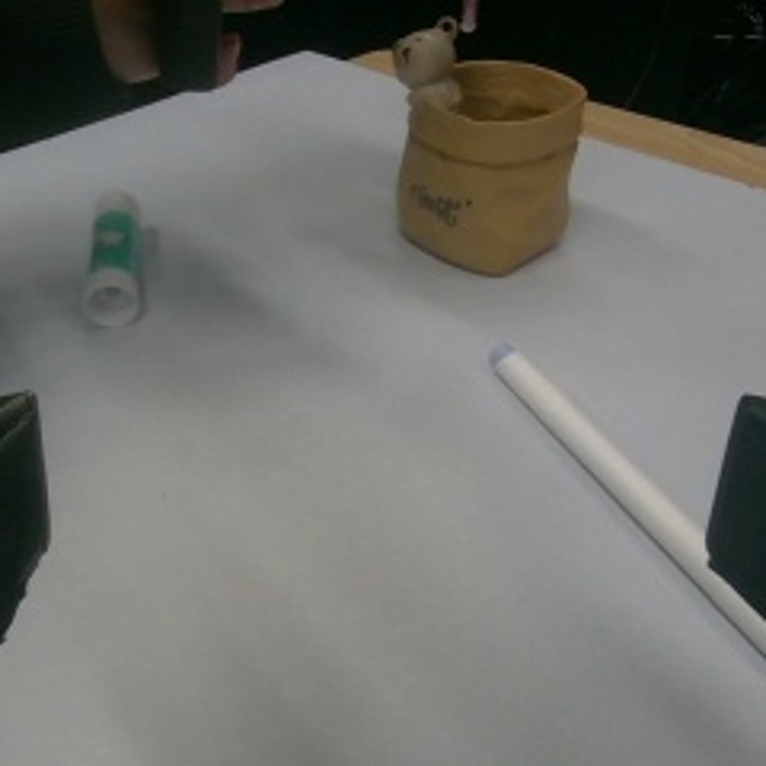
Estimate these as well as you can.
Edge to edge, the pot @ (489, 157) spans 8 centimetres.
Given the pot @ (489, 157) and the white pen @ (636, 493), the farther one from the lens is the pot.
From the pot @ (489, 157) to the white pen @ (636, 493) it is 15 centimetres.
